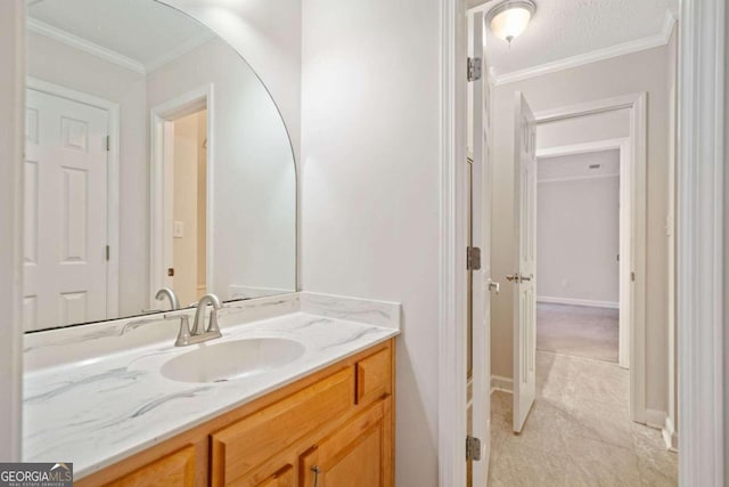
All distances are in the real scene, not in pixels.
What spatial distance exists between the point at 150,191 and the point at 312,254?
720 millimetres

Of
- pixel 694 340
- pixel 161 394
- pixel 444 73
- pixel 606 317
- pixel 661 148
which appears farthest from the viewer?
pixel 606 317

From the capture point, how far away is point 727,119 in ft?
3.06

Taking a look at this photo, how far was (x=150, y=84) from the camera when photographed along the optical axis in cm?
118

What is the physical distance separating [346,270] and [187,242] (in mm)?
661

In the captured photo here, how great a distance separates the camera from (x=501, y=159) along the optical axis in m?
2.62

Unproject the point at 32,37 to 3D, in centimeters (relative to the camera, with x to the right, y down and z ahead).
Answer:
(-92, -57, 92)

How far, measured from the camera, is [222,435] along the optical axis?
72cm

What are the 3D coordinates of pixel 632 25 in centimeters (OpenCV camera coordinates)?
(166, -134, 206)

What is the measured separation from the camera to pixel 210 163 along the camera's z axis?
138 cm

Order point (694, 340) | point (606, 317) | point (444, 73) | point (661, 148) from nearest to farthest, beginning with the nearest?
point (694, 340)
point (444, 73)
point (661, 148)
point (606, 317)

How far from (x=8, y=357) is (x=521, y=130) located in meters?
2.17

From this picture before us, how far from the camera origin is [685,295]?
3.23 ft

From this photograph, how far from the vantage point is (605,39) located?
86.6 inches

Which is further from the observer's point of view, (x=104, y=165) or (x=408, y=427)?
(x=408, y=427)

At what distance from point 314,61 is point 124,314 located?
137 centimetres

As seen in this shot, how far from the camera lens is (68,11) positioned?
3.29 feet

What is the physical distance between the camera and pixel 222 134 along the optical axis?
4.67 ft

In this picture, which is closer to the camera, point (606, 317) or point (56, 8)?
point (56, 8)

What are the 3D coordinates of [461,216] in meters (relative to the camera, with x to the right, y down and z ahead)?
(0.36, -0.10, 1.24)

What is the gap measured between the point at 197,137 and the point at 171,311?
2.28 feet

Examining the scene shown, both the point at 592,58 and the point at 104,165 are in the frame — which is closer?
the point at 104,165

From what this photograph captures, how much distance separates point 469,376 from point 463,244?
116 cm
